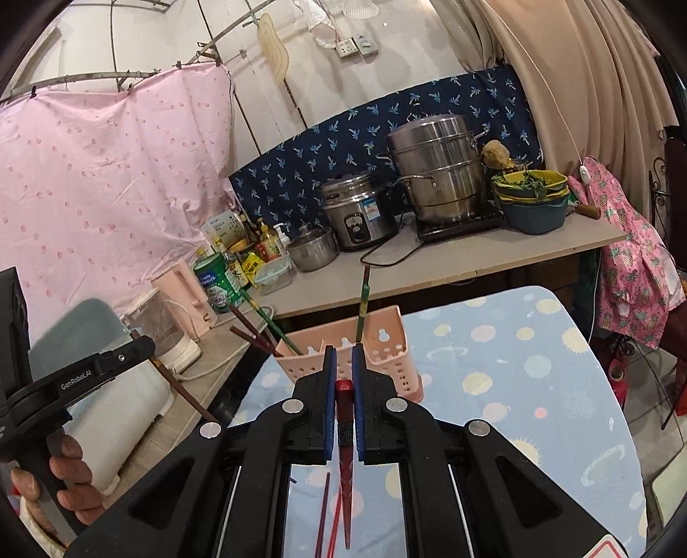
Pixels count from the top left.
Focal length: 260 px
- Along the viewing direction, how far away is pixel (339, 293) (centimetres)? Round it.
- 72cm
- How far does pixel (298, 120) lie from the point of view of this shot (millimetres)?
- 1085mm
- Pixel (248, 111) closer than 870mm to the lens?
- No
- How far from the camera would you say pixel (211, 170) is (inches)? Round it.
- 41in
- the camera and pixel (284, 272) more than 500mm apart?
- Yes
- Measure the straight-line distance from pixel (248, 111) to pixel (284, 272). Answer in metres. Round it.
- 0.93m
